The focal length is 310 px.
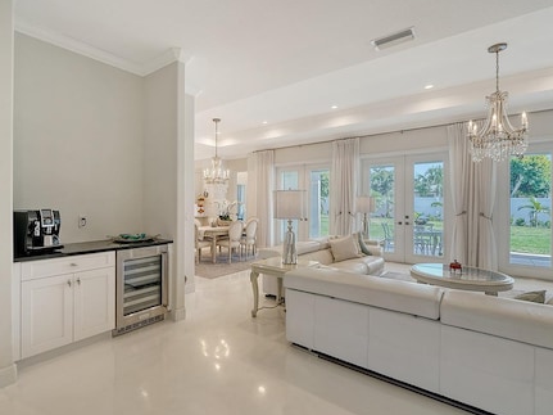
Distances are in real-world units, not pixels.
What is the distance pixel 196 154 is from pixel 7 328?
305 inches

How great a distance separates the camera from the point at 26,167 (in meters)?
2.63

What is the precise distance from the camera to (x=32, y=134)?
8.75ft

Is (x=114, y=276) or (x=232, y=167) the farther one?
(x=232, y=167)

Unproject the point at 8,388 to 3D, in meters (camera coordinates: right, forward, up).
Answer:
(-1.91, 1.98, -1.29)

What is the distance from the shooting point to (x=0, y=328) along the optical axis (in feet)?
6.57

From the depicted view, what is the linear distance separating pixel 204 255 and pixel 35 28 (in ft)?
19.1

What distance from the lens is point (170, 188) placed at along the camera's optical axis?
329 cm

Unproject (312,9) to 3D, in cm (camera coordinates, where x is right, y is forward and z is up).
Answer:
(28, 262, 167)

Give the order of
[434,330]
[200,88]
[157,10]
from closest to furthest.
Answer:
[434,330]
[157,10]
[200,88]

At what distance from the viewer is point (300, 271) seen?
9.14ft

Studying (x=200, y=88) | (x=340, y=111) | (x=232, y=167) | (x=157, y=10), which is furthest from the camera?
(x=232, y=167)

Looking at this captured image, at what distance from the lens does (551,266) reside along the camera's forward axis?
5.56 meters

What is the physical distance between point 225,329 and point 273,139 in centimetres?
515

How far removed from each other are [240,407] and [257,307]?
1560mm

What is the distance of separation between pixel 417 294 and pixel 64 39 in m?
3.85

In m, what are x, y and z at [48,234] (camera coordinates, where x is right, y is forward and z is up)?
(-2.02, 2.49, -0.24)

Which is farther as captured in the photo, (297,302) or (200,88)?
(200,88)

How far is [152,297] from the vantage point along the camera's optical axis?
316cm

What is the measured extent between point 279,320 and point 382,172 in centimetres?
471

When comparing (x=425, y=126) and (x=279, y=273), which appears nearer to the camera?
(x=279, y=273)

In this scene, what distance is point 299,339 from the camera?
2756 mm

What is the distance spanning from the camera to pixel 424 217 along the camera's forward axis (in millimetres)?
6607
